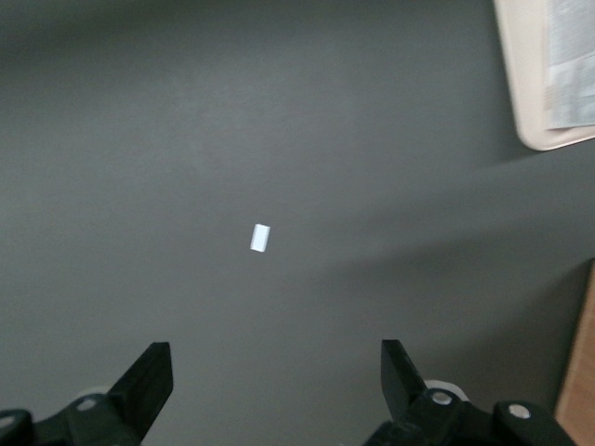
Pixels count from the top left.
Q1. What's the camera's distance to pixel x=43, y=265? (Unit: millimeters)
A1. 532mm

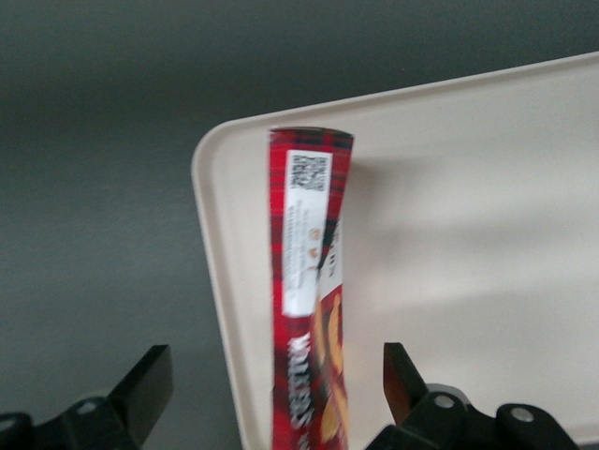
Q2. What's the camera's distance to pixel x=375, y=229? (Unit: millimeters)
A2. 261mm

